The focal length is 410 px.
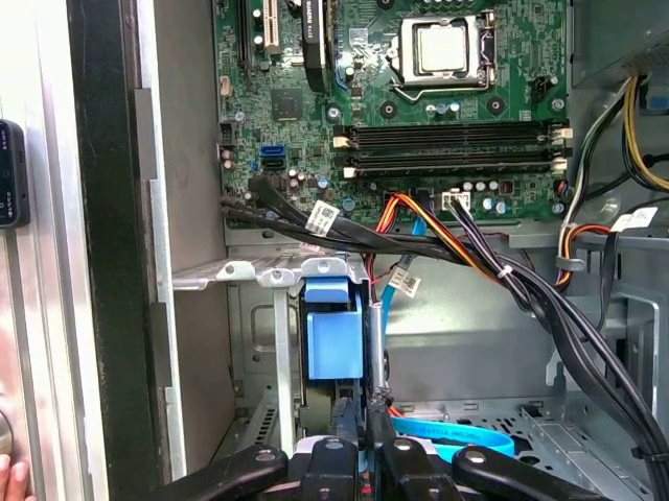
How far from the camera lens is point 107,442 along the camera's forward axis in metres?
0.147

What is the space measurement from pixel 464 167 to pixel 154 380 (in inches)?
8.68

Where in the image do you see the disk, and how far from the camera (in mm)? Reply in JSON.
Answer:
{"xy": [338, 346], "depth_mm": 160}

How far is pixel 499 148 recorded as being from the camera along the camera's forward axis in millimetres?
286

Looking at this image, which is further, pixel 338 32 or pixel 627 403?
pixel 338 32

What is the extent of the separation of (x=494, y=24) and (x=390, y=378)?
268 millimetres

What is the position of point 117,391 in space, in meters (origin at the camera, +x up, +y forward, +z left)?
(-0.049, 0.146, 0.077)

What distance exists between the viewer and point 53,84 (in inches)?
12.16

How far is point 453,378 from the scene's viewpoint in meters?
0.321

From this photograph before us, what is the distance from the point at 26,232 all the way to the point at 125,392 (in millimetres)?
249

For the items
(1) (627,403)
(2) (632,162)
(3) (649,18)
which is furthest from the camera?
(2) (632,162)

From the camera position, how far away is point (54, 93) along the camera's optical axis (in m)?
0.309

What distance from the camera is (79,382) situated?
32.9 cm

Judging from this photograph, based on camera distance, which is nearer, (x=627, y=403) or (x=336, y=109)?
(x=627, y=403)

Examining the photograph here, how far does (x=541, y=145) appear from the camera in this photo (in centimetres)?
28.4

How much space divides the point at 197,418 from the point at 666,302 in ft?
0.824

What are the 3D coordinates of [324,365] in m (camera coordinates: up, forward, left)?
(-0.043, 0.161, 0.004)

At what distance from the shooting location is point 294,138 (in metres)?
0.291
